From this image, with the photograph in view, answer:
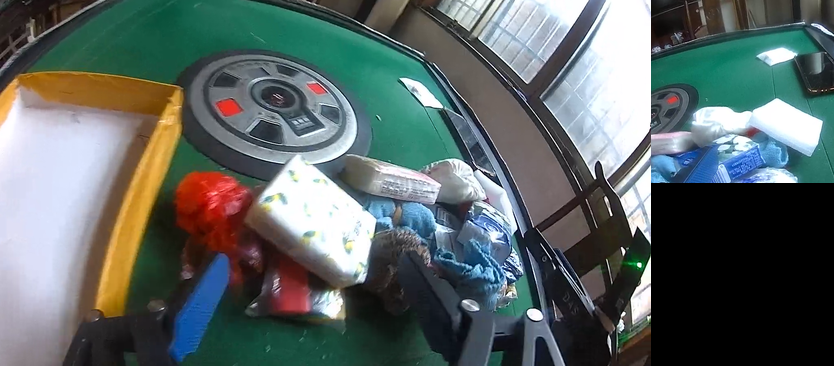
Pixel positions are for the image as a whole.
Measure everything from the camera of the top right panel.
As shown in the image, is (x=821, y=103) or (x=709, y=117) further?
(x=821, y=103)

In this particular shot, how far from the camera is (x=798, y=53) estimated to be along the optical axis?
0.442m

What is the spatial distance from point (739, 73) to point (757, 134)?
0.239 metres

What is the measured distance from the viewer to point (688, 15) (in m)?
1.166

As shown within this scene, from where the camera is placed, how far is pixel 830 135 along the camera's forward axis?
0.669 feet

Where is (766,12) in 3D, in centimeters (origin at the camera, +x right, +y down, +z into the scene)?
(25.5, -99.9, 218.2)

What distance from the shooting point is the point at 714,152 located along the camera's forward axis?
0.110m

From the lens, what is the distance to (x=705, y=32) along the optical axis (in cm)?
232.4

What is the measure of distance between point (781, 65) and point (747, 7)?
2.037 metres

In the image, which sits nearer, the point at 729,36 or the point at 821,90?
the point at 821,90

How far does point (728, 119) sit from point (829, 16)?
2067 mm

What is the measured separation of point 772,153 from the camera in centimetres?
15.8

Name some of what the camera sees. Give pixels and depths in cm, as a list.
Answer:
- white packet (775, 55): 44.4 cm
- phone (822, 73): 31.8 cm
- white foam block (788, 127): 16.7 cm
- pink tissue pack (661, 143): 21.1 cm

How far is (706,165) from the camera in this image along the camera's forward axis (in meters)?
0.099

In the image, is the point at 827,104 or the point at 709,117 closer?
the point at 709,117

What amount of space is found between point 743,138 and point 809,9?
1998 mm

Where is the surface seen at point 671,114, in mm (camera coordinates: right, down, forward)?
(-137, 42, 330)

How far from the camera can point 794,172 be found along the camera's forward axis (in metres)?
0.176
